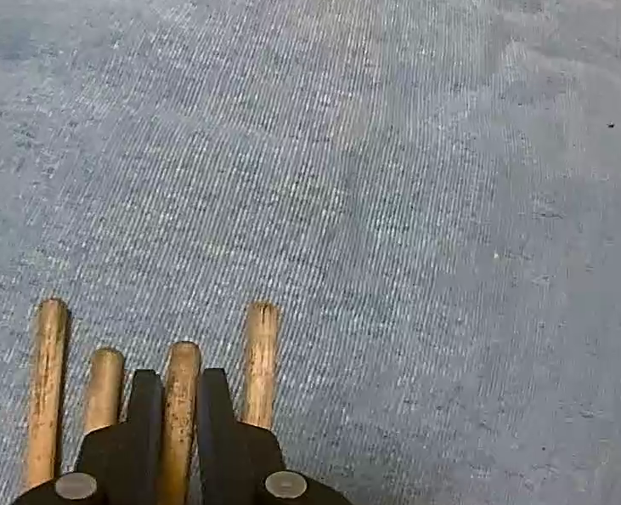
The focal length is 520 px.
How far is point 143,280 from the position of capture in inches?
4.89

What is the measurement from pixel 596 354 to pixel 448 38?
11.7cm

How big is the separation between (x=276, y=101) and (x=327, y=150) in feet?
0.069

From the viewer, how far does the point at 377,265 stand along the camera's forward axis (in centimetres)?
13.8

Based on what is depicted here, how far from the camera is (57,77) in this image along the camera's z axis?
0.458 ft

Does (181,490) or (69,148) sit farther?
(69,148)

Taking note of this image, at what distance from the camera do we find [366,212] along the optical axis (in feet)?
0.469

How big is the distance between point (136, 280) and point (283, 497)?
0.227 ft

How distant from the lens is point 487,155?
0.159 m

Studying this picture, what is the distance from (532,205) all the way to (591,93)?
0.071 meters

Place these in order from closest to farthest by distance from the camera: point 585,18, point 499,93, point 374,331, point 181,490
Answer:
1. point 181,490
2. point 374,331
3. point 499,93
4. point 585,18

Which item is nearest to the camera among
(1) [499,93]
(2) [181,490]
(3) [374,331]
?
(2) [181,490]

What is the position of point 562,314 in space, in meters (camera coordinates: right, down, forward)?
(0.078, 0.018, 0.146)

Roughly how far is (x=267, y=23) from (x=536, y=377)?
0.447ft

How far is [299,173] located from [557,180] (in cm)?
9.0

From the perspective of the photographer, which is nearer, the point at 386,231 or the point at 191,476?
the point at 191,476

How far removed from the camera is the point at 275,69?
15.4 cm

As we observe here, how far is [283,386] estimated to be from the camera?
123mm

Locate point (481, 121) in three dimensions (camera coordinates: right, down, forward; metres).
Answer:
(0.058, -0.042, 0.163)

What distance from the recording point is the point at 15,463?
4.03 inches

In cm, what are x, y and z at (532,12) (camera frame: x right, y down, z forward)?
(10.1, -9.8, 19.2)

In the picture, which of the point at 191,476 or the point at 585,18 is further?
the point at 585,18

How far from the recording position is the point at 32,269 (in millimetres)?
119
